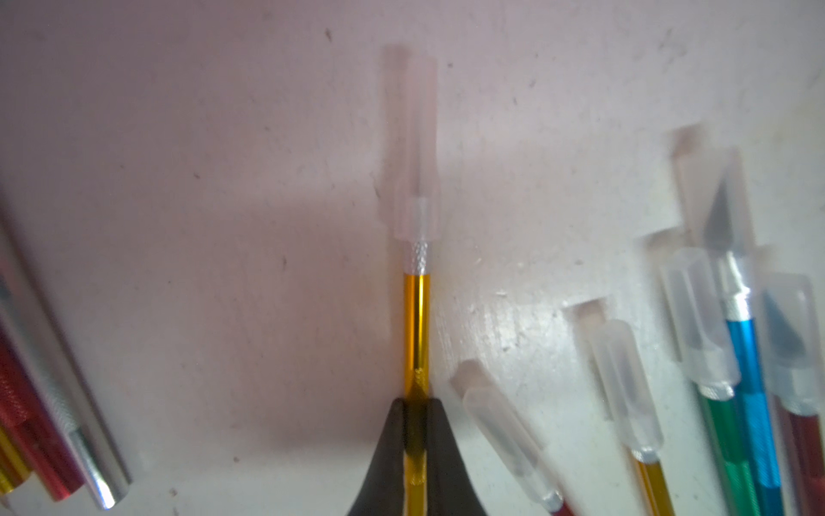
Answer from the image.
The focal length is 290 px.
**Question:** What depth would a depth sensor at the camera report for the whitish protective cap at (709, 357)?
**Answer:** 9 centimeters.

**Question:** The translucent protective cap at (417, 185) is how far from the camera?
**Answer:** 8 centimeters.

**Question:** Any idea how far the translucent protective cap at (417, 185) is from the whitish protective cap at (709, 357)?
**Answer:** 10 centimeters.

**Question:** How big is the whitish protective cap at (709, 357) along its longest side?
**Answer:** 4 centimeters.

